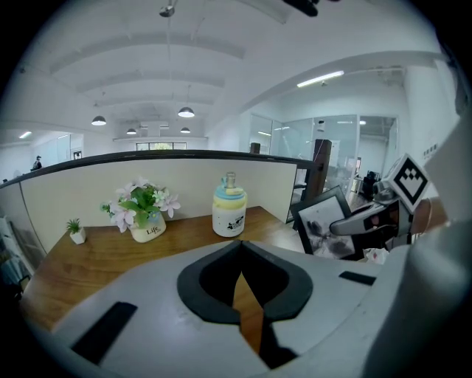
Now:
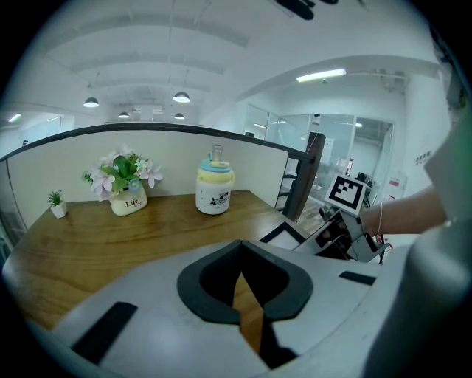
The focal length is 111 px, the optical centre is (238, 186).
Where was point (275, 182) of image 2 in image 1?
[286, 197]
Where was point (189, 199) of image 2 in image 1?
[206, 222]
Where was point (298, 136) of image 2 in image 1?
[303, 140]
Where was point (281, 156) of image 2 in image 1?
[290, 169]
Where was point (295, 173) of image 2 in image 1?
[304, 183]
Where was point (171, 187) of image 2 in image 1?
[186, 210]
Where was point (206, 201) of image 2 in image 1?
[223, 226]
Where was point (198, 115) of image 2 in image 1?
[204, 128]
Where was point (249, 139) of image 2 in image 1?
[258, 158]
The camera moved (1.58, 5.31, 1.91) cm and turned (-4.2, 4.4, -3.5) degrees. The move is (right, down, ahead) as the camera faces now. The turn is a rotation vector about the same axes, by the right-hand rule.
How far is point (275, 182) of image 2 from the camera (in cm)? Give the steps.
Same point in image 1: (286, 197)
Lens distortion: small
Without the rotation = (286, 197) rotated by (4.2, -4.4, 3.5) degrees = (275, 191)
Disparity in y = 191 - 182 = 9 px, too small to triangulate
Estimated depth ≈ 71.9 cm
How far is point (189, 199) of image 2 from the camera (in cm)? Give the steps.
Same point in image 1: (206, 222)
Lens distortion: small
Without the rotation = (206, 222) rotated by (4.2, -4.4, 3.5) degrees = (195, 212)
Disparity in y = 212 - 199 = 13 px
Pixels from centre = 212 - 186 = 26 px
Depth = (focal length × move down - pixels from centre × move ahead) / disparity = (111 × 5.31 - 26 × 1.91) / 13 = (589.41 - 49.66) / 13 = 539.75 / 13 = 41.5 cm
